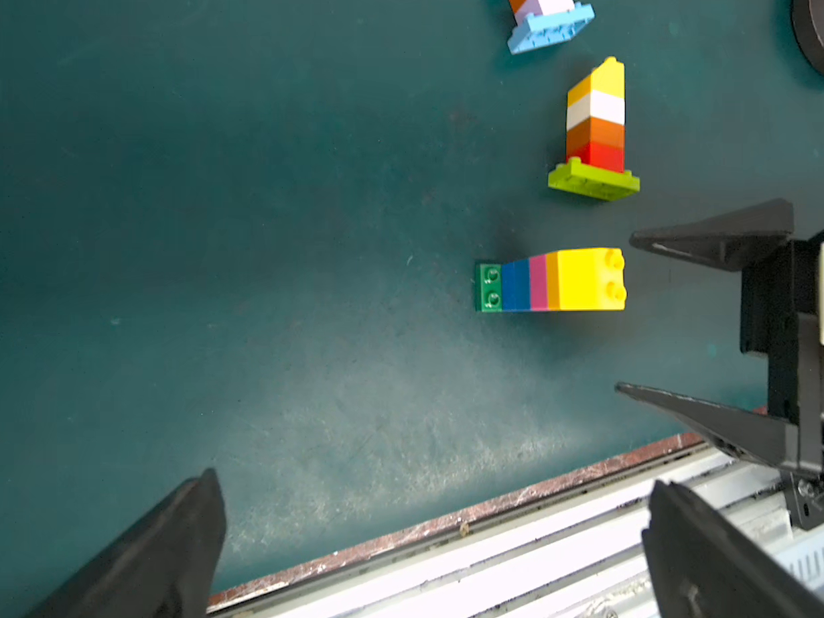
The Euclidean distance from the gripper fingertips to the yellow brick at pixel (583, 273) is 18cm.
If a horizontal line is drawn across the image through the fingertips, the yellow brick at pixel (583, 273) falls above it.
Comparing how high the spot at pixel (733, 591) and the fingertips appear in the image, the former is lower.
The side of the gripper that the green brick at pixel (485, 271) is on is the right.
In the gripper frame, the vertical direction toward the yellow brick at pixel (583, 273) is down.
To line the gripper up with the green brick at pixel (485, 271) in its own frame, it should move 3cm right and 6cm down.
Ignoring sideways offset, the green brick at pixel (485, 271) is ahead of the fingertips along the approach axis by 22cm.
